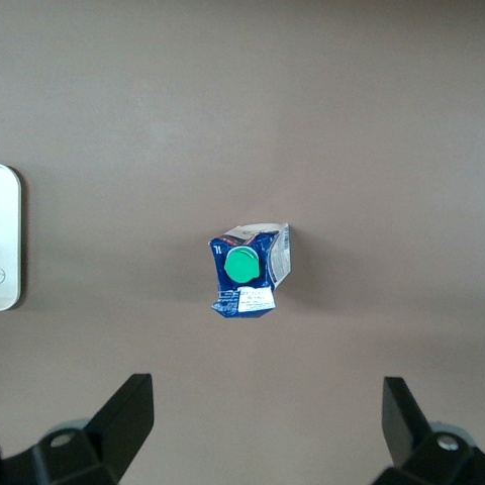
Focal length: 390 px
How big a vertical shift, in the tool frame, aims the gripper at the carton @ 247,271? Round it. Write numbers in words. up by one centimetre
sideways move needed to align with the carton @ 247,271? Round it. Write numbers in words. left by three centimetres
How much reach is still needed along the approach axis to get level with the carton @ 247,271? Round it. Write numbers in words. twenty-one centimetres
